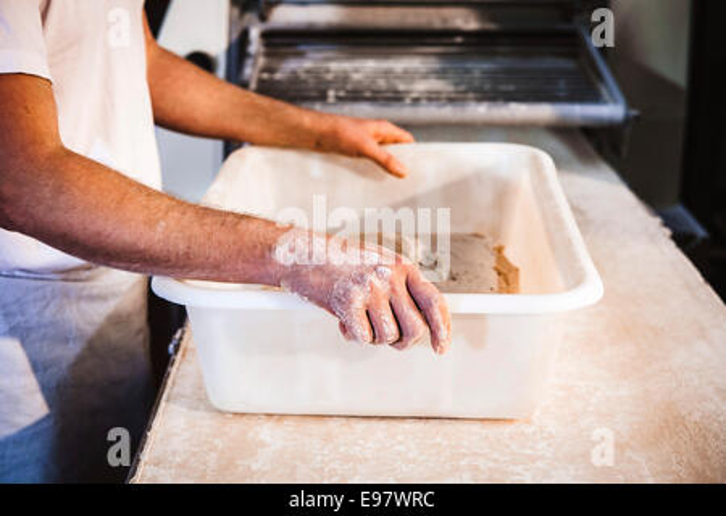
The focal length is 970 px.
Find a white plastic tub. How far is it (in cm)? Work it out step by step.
Pixel: (389, 379)
Edges: (192, 328), (586, 253)
Apparent size = √((586 − 192)² + (328 − 253)²) = 401 px
Real size ≈ 37.0 cm
Depth = focal length × real size / apparent size = 970 × 37.0 / 401 = 89.5 cm
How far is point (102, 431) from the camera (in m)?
1.189
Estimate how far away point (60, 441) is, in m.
1.128
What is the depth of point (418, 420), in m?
0.926
